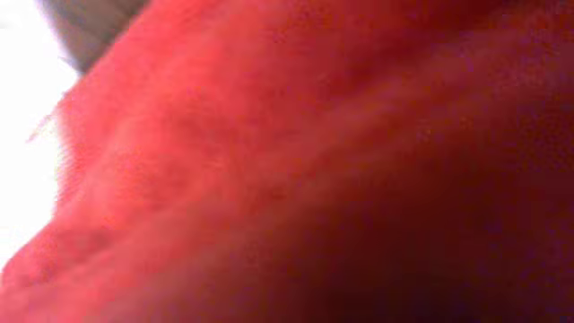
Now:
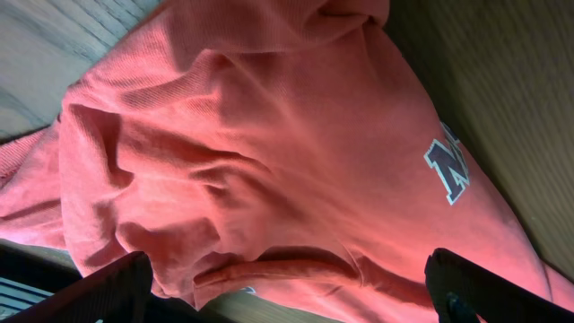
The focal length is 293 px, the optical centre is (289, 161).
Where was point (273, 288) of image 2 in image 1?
out of view
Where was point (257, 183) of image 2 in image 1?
out of view
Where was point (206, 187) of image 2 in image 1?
out of view
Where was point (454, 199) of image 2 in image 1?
out of view
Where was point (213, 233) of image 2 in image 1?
out of view
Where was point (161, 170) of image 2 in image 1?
out of view
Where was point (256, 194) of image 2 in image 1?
out of view
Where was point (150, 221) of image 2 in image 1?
out of view
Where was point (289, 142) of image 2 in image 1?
out of view
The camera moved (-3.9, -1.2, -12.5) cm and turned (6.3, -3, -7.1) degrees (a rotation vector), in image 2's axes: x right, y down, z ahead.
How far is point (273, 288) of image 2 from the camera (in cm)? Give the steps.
In image 1: out of view, so can't triangulate
Estimated depth ~ 23.2 cm
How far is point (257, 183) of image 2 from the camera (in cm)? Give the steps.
In image 1: out of view, so can't triangulate
Estimated depth ~ 16.3 cm
